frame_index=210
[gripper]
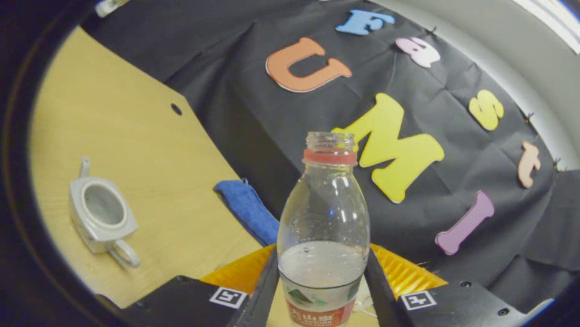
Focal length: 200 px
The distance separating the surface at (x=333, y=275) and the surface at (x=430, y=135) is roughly 746 millimeters.
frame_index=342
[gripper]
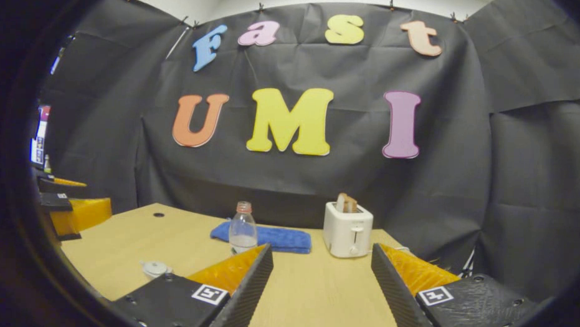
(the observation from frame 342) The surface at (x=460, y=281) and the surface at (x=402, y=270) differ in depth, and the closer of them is the surface at (x=460, y=281).
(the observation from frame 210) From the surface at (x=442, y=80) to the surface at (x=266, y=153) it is 886 millimeters.
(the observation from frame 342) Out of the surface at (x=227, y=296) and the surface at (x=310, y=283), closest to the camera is the surface at (x=227, y=296).
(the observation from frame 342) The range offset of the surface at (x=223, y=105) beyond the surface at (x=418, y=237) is 265 millimeters.
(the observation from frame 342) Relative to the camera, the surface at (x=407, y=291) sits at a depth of 68 millimeters.
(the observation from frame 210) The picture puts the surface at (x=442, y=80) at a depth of 663 millimeters.
